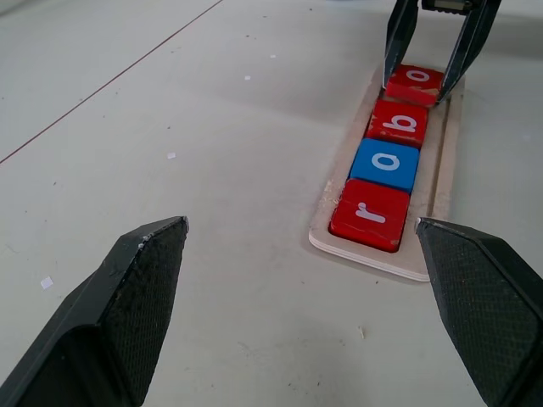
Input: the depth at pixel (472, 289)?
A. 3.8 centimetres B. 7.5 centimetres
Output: B
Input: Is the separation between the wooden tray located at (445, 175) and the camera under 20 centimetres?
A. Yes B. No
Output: A
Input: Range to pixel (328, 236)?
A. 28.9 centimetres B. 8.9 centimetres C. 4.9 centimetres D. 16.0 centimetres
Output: D
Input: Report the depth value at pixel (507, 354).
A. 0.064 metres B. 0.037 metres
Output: A
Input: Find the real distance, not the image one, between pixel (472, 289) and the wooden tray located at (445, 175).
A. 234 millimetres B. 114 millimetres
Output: B
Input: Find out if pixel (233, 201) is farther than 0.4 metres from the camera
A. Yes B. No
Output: B
